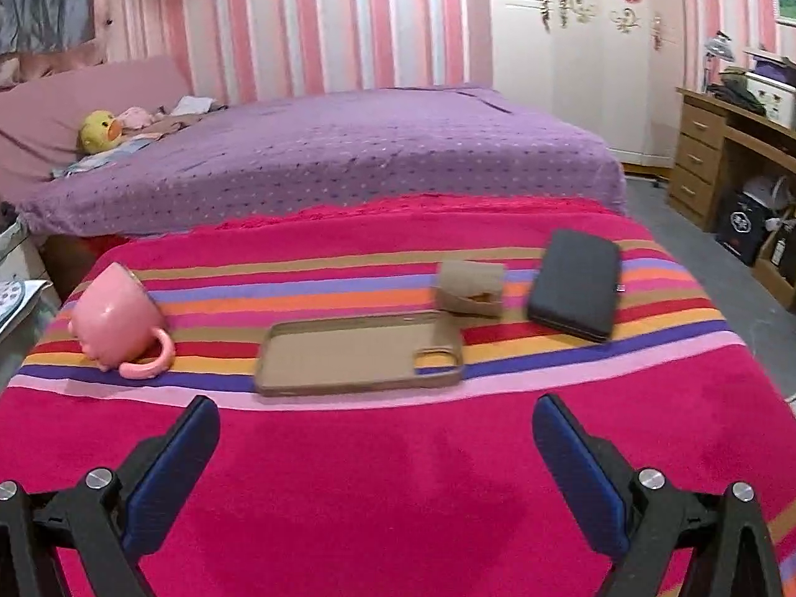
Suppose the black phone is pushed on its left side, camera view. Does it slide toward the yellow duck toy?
no

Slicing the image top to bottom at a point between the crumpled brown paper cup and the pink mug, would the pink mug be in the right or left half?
left

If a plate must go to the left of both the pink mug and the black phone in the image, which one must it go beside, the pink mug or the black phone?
the pink mug

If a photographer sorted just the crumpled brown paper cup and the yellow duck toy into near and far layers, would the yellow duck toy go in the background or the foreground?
the background

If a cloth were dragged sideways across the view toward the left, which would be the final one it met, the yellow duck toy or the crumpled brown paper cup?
the yellow duck toy

